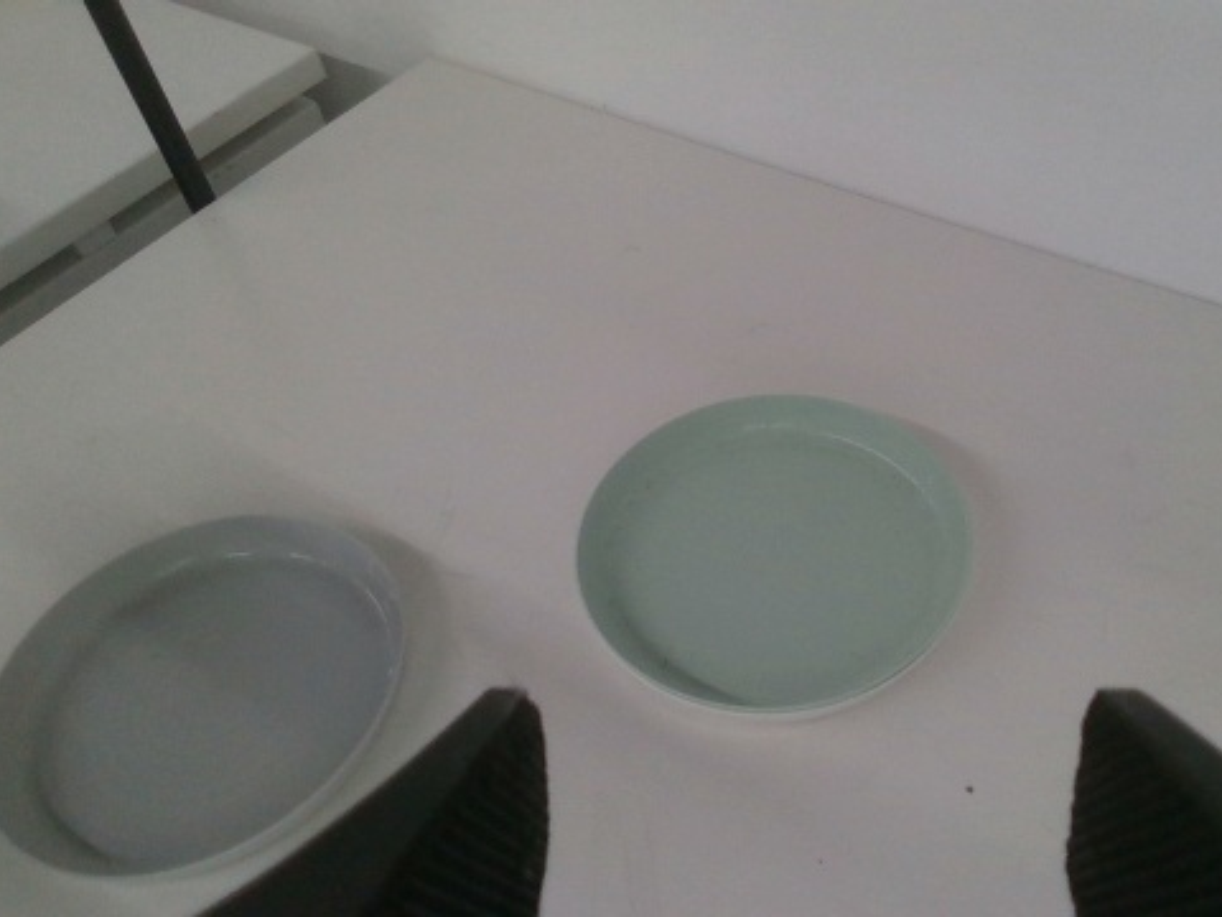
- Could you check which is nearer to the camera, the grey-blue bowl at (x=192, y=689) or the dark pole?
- the grey-blue bowl
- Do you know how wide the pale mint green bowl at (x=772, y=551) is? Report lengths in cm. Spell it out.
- eighteen centimetres
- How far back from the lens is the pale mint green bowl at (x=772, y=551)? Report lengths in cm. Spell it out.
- fifty-five centimetres
